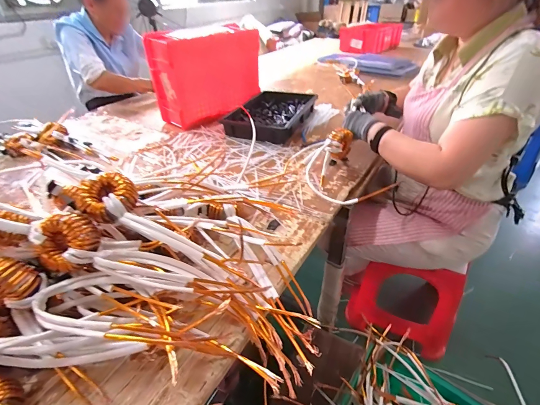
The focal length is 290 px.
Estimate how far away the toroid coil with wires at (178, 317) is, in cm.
39.2
